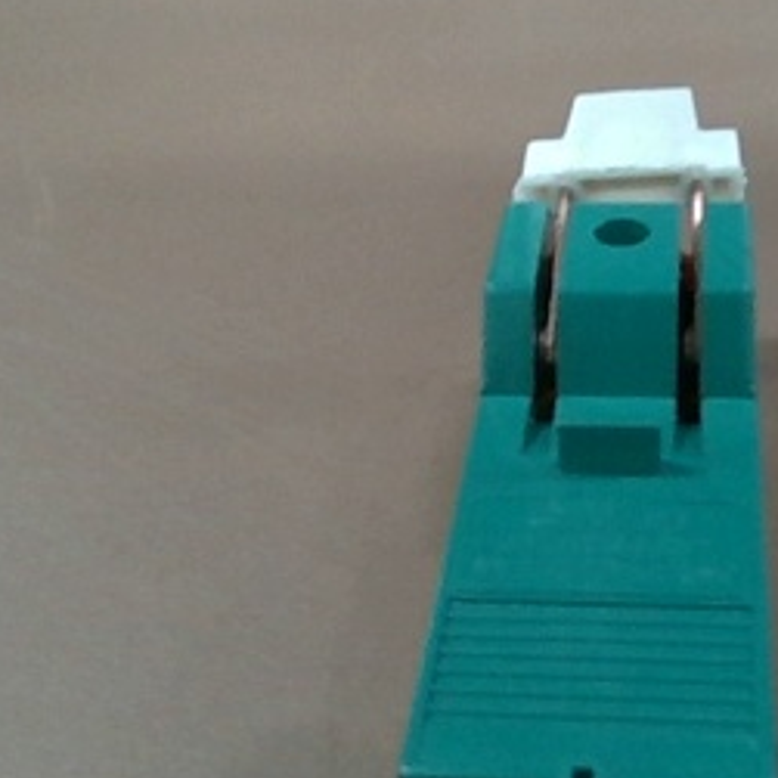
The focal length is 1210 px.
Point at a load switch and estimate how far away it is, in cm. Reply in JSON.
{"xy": [612, 562], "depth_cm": 15.8}
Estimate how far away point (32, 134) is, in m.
0.344
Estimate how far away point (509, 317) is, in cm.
18.0
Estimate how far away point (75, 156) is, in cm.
33.1
